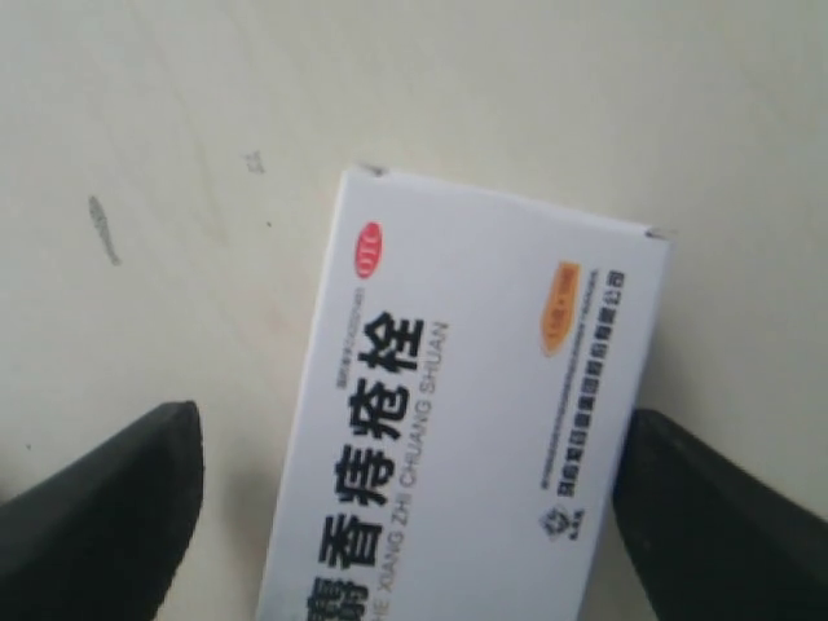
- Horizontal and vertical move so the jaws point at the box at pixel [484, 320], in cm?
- Right: 1 centimeter, up: 3 centimeters
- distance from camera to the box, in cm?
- About 11 centimeters
